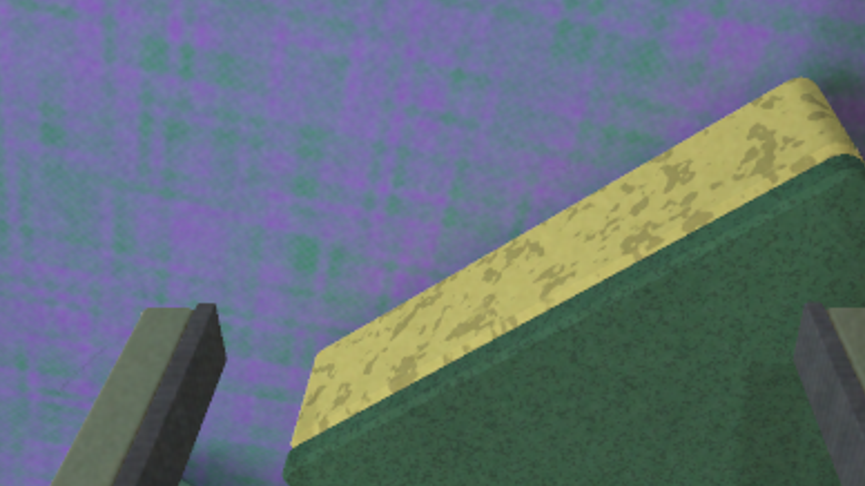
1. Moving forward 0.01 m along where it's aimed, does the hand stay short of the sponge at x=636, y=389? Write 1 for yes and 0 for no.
1
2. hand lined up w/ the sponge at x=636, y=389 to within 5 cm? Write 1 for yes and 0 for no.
1
